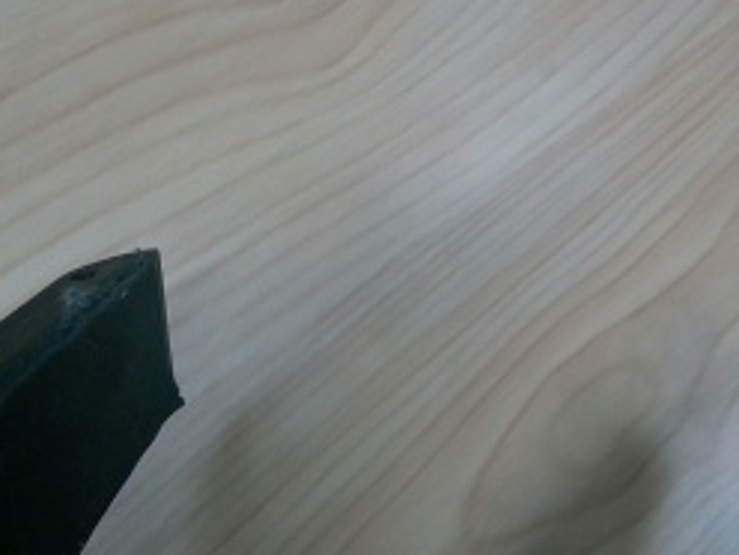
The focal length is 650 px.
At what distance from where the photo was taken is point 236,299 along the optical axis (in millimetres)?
125

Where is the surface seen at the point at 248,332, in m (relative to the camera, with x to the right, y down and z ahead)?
(-0.022, 0.010, 0.122)

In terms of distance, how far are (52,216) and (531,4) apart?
0.12 meters

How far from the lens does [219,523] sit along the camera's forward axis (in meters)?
0.11

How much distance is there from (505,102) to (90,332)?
4.08 inches

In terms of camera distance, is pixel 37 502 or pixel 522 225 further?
pixel 522 225

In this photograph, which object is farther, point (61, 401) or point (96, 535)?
point (96, 535)

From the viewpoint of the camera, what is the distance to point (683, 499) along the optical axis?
0.353ft

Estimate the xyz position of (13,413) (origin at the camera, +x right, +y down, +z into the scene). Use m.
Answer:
(-0.033, 0.013, 0.063)

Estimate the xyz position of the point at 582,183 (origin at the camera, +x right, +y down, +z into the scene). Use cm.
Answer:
(4.5, -2.0, 13.4)

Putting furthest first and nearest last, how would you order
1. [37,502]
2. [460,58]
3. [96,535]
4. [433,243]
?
[460,58], [433,243], [96,535], [37,502]

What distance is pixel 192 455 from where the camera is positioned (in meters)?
0.11

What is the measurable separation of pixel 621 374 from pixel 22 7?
0.524ft

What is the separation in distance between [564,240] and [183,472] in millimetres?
83

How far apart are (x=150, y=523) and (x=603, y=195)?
10.5 centimetres

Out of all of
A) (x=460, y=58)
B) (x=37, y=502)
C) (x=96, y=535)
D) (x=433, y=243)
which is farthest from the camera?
(x=460, y=58)

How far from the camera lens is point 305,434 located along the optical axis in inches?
4.50

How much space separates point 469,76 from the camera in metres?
0.15

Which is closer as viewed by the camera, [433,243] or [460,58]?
[433,243]

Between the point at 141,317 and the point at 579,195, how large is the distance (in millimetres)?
91

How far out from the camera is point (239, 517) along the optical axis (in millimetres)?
109

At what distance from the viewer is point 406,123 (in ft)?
0.46

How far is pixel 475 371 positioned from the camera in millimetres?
118
